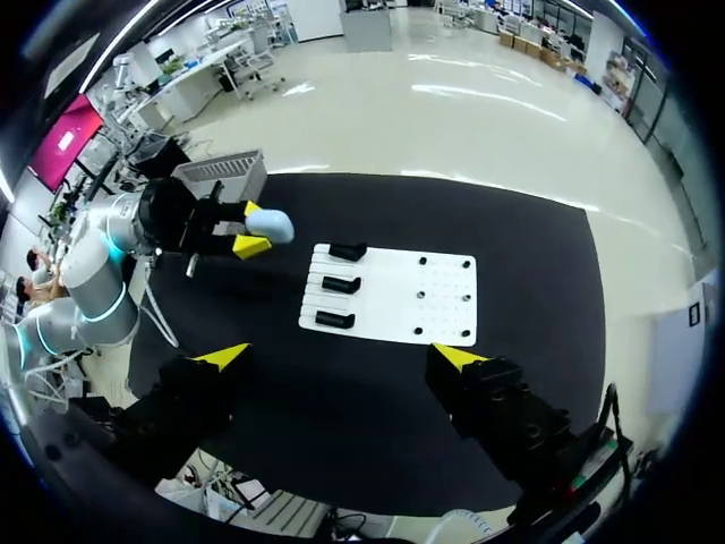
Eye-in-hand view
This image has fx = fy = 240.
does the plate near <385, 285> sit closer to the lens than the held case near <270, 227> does No.
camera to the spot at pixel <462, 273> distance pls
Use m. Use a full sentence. The spot at pixel <462, 273> lies at roughly 0.381 m from the camera.
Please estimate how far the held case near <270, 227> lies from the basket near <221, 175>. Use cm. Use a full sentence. The segment joining the held case near <270, 227> and the basket near <221, 175> has a length of 47.7 cm.
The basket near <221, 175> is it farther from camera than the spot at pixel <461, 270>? Yes.
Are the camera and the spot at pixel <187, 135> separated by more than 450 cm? No.
